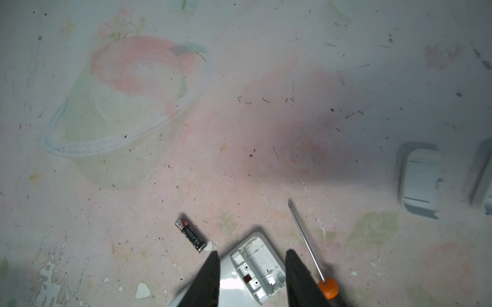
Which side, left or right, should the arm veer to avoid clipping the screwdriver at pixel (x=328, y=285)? left
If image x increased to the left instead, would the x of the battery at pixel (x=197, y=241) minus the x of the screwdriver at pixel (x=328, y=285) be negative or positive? positive
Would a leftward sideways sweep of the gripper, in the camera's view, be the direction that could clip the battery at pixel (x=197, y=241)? yes
